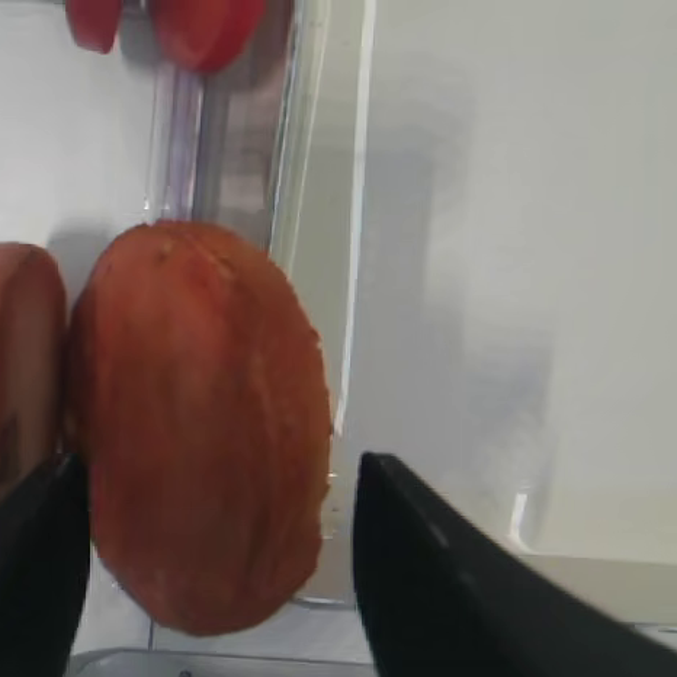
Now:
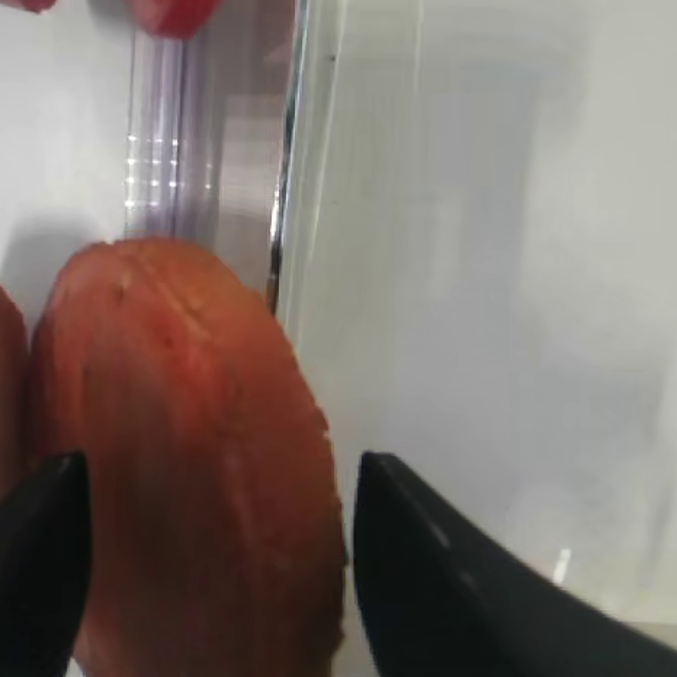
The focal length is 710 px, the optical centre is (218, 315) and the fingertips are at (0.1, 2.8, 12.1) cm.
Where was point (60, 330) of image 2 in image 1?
[103, 295]
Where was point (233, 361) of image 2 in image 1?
[253, 292]
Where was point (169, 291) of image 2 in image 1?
[204, 249]
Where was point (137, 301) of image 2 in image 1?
[177, 259]
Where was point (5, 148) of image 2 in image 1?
[49, 165]
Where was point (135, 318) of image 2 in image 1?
[175, 272]
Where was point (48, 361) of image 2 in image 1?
[95, 320]
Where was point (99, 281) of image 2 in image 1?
[142, 251]
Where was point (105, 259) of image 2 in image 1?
[147, 235]
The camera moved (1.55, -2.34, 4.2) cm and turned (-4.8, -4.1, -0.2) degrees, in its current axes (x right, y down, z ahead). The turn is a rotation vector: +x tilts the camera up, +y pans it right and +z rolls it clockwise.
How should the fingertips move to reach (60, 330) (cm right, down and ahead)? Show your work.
In image 1: (103, 295)
Lens distortion: small
Without the rotation = (103, 295) rotated by (4.8, 4.1, 0.2) degrees = (154, 235)
Parallax in y = 235 - 330 = -95 px
Pixels from centre = 235 - 315 = -80 px
Depth = (focal length * move down - pixels from centre * move ahead) / parallax = (710 * (-2.34) - (-80) * 4.2) / (-95) = (-1661.4 - (-336)) / (-95) = -1325.4 / (-95) = 14.0 cm
Right of the camera = (x - centre x) * depth / focal length = (60 - 218) * 14.0 / 710 = -3.1 cm
Down from the camera = (y - centre y) * depth / focal length = (330 - 315) * 14.0 / 710 = 0.3 cm
From the fingertips = (right, down, depth) - fingertips = (-3.1, 0.3, 14.0) - (0.1, 2.8, 12.1) = (-3.2, -2.5, 1.9) cm
Between the fingers? no
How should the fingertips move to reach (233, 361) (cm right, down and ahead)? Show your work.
In image 1: (253, 292)
Lens distortion: small
Without the rotation = (253, 292) rotated by (4.8, 4.1, 0.2) degrees = (305, 232)
Parallax in y = 232 - 361 = -129 px
Pixels from centre = 232 - 315 = -83 px
Depth = (focal length * move down - pixels from centre * move ahead) / parallax = (710 * (-2.34) - (-83) * 4.2) / (-129) = (-1661.4 - (-348.6)) / (-129) = -1312.8 / (-129) = 10.2 cm
Right of the camera = (x - centre x) * depth / focal length = (233 - 218) * 10.2 / 710 = 0.2 cm
Down from the camera = (y - centre y) * depth / focal length = (361 - 315) * 10.2 / 710 = 0.7 cm
From the fingertips = (right, down, depth) - fingertips = (0.2, 0.7, 10.2) - (0.1, 2.8, 12.1) = (0.1, -2.1, -1.9) cm
Between the fingers? no
